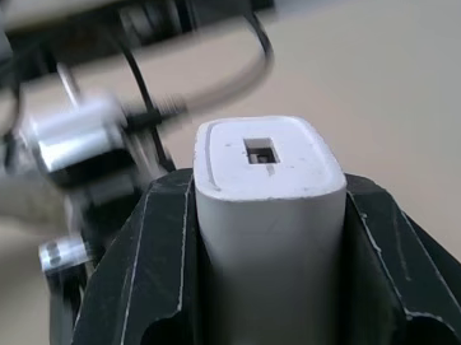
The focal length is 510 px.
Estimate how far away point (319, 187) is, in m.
0.069
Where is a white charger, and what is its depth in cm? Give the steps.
Position in the image: (270, 223)
Endpoints: (205, 268), (339, 268)
Apparent size = 339 - 205 = 134 px
Physical size ~ 1.9 cm
Depth = focal length * physical size / apparent size = 510 * 1.9 / 134 = 7.2 cm
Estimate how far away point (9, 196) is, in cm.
30.9
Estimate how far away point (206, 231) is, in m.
0.070
